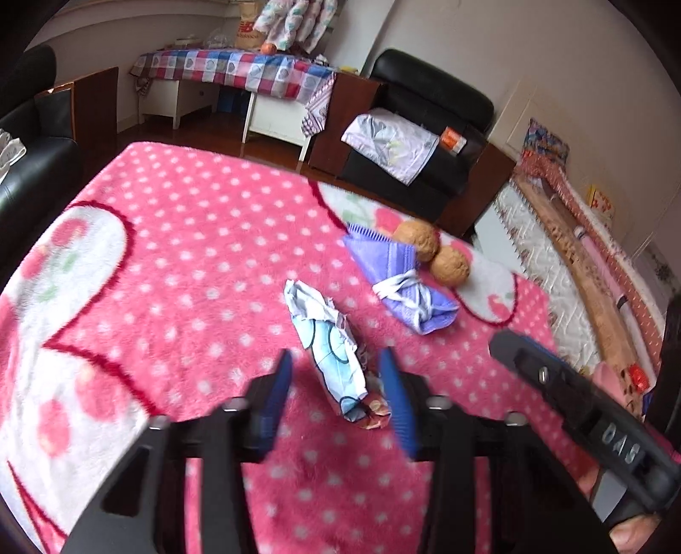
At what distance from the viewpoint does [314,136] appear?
112.3 cm

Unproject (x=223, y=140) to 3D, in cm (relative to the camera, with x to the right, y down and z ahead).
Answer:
(-64.8, -83.6, 120.1)

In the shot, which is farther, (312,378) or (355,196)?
(355,196)

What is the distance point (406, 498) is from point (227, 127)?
180.5 cm

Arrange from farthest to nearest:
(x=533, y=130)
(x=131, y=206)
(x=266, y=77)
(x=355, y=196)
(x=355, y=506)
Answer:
(x=533, y=130), (x=266, y=77), (x=355, y=196), (x=131, y=206), (x=355, y=506)

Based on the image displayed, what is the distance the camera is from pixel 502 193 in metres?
1.05

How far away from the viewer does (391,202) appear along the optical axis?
1234 mm

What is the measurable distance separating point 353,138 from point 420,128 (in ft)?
1.46

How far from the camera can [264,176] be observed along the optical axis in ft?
0.67

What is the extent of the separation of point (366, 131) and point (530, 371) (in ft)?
3.77

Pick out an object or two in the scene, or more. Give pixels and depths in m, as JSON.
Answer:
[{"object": "pink dotted blanket", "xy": [179, 264], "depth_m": 0.140}, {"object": "crumpled wrapper", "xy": [329, 353], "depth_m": 0.120}]

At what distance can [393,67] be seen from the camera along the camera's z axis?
112.4 cm

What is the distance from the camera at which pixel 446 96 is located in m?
1.17

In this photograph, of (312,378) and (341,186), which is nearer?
(312,378)

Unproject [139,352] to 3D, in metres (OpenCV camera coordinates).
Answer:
(-0.102, 0.032, 0.103)

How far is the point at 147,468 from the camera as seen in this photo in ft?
0.15

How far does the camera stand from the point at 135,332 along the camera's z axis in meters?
0.11

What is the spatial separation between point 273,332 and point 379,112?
1306 millimetres
